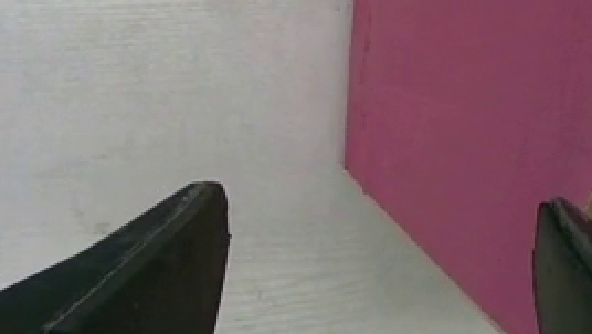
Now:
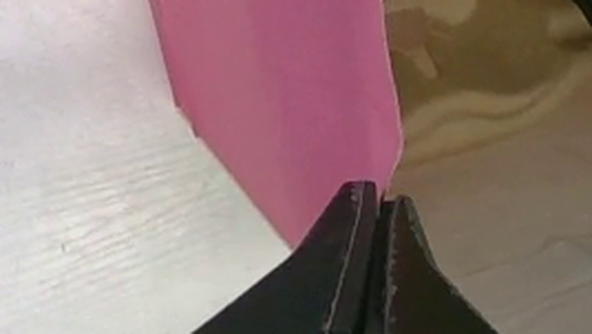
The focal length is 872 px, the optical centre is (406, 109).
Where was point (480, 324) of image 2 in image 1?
on the gripper
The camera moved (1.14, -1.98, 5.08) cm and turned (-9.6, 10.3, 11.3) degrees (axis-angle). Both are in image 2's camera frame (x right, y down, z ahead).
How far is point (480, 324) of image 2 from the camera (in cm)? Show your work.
Same point in image 1: it moves with the camera, so can't triangulate
Depth ≈ 8.8 cm
